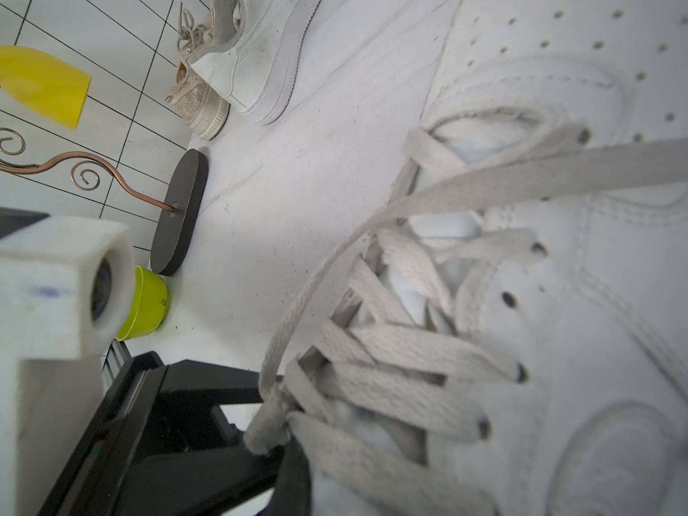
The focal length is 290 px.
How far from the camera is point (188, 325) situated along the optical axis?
1.334ft

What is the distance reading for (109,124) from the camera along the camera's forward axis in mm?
501

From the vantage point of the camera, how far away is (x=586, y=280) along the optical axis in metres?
0.065

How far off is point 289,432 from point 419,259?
0.055 metres

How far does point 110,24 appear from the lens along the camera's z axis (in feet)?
1.559

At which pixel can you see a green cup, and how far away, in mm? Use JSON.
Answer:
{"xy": [144, 304], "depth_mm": 423}

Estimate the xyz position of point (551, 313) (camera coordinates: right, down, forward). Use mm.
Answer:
(43, 11, 65)

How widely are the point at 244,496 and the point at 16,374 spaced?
74mm

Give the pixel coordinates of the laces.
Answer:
[390,357]

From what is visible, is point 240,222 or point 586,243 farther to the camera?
point 240,222

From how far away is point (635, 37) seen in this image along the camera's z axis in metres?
0.074

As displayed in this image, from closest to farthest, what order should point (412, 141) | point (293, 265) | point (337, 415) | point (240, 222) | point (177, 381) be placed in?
point (337, 415) < point (412, 141) < point (177, 381) < point (293, 265) < point (240, 222)

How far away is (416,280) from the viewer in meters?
0.073

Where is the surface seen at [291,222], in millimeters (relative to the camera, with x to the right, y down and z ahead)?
(-60, -37, 319)

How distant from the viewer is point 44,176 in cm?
46.2

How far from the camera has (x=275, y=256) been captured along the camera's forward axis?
0.322 metres

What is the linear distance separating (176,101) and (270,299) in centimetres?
37.1

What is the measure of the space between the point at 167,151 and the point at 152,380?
0.599 metres

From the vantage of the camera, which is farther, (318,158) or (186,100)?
(186,100)
